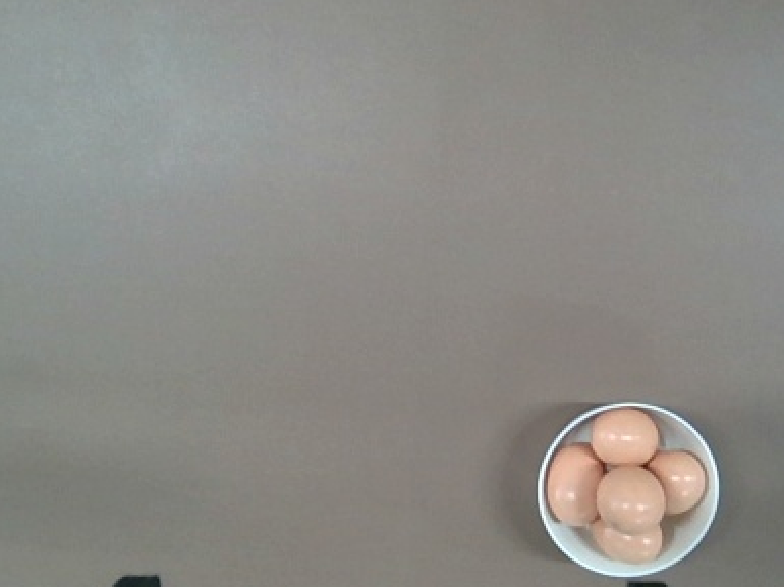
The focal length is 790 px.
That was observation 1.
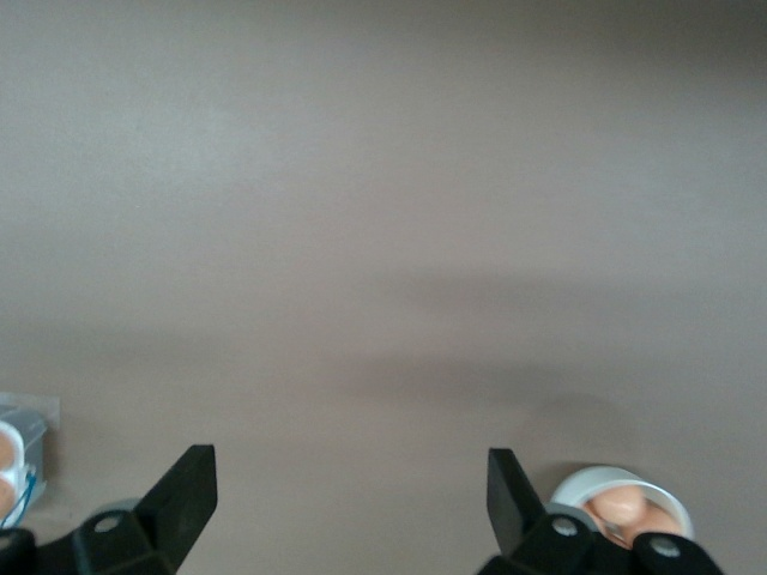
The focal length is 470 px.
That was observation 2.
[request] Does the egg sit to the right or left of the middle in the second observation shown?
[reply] right
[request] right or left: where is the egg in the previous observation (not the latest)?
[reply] right
